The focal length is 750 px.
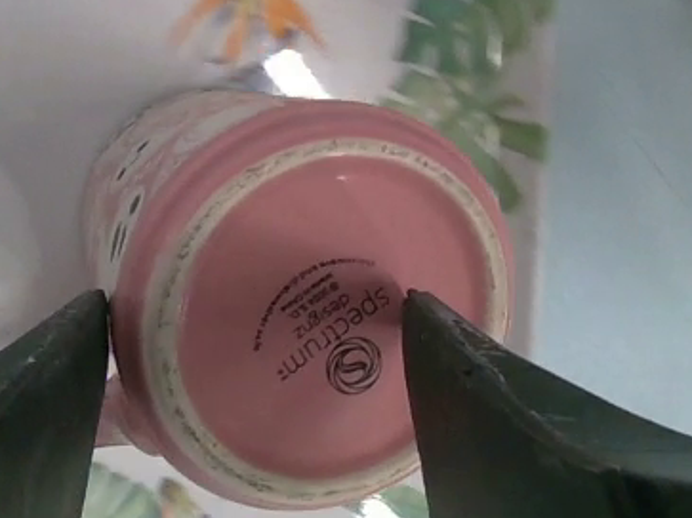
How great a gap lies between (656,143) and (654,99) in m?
0.02

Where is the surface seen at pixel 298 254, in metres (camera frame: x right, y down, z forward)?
(-0.009, -0.001, 0.141)

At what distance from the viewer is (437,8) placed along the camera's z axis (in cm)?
26.8

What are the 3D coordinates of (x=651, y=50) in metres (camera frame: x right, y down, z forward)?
(0.122, -0.084, 0.309)

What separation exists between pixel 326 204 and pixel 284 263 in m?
0.01

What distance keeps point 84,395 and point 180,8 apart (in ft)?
0.49

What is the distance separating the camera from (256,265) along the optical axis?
13.8 centimetres

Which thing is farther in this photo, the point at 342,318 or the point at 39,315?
the point at 39,315

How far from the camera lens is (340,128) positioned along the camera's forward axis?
0.14m

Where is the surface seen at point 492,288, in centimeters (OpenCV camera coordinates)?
(3.1, 0.6, 16.4)

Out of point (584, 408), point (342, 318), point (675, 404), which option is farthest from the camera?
point (675, 404)

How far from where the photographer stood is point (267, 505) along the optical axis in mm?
152

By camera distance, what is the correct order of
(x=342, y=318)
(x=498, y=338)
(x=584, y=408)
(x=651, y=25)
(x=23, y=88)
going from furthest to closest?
(x=651, y=25), (x=23, y=88), (x=498, y=338), (x=342, y=318), (x=584, y=408)

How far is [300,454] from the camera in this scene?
0.15 m

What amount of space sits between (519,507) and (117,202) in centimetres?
12.6

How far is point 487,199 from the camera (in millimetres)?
159

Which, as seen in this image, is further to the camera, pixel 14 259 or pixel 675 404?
pixel 675 404

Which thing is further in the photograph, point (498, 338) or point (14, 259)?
point (14, 259)

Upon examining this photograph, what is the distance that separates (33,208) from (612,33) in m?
0.23

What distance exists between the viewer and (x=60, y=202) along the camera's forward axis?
232mm

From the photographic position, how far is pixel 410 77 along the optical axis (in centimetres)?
26.9

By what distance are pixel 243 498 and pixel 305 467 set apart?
0.01 m

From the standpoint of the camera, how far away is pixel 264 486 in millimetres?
149
